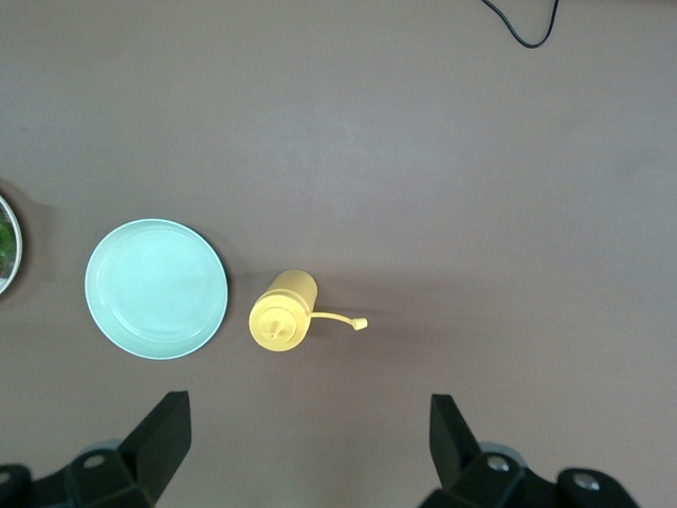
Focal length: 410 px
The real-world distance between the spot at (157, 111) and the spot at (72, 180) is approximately 155 millimeters.
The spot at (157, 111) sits 557 millimeters from the camera.
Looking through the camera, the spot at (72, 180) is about 569 millimeters away.
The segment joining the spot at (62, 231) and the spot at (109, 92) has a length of 206 millimeters.
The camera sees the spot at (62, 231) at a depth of 578 millimeters.
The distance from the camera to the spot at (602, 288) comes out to 586 millimeters.
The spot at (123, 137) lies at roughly 561 millimeters from the camera.
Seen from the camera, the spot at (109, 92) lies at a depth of 554 millimeters.
